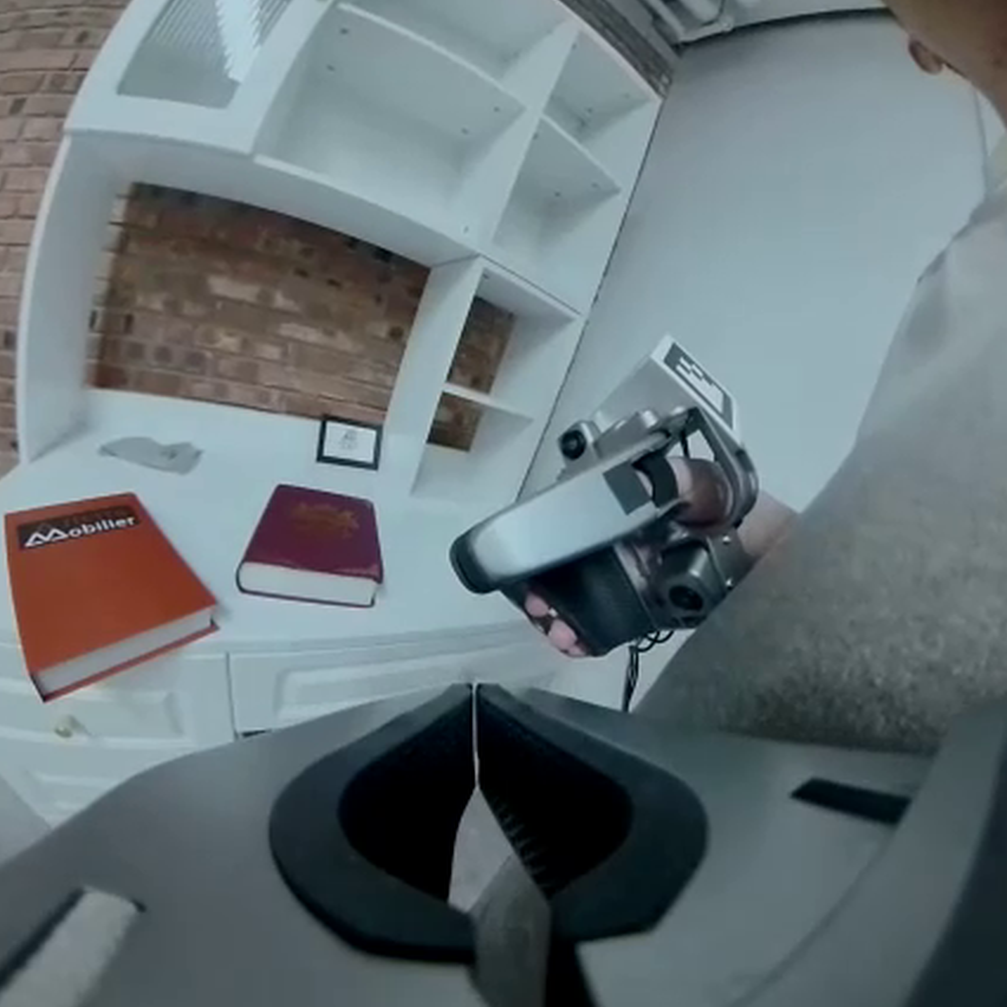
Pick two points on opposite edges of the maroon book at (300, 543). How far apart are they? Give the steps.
Physical span ≈ 15.4 cm
Opposite edges: (252, 537), (378, 555)
Span in the image = √((378 − 252)² + (555 − 537)²) = 127 px
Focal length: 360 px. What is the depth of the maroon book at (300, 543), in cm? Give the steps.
Depth = focal length × physical span / span in the image = 360 × 15.4 / 127 = 43.7 cm
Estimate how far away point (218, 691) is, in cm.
31.1
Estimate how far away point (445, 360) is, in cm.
65.1
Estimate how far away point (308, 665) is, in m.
0.35
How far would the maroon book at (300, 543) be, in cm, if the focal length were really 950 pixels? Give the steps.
Depth = focal length × physical span / span in the image = 950 × 15.4 / 127 = 115.2 cm
